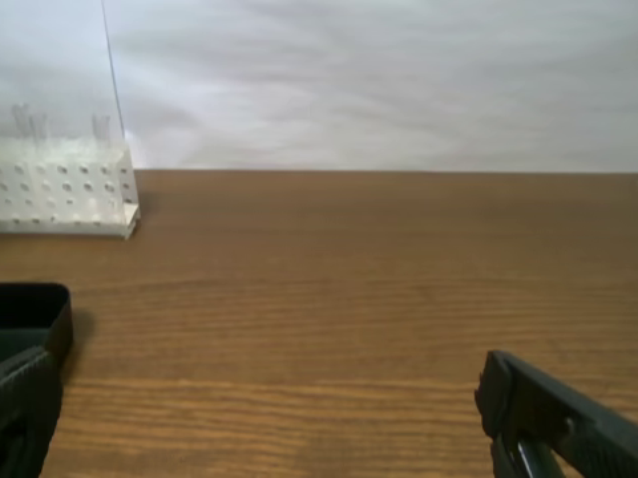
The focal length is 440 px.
is the gripper right of the tray located at x=5, y=319?
Yep
As seen in the frame, on which horizontal side of the rack located at x=45, y=194 are the fingertips?
Right
in the photo, does the tray located at x=5, y=319 have to go down or up to get to the rack located at x=45, y=194?
Up
